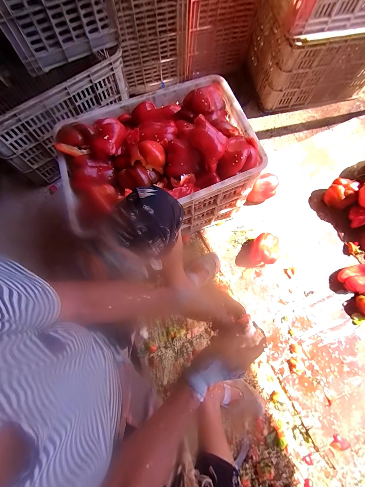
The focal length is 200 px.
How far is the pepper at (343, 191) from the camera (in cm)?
77.5
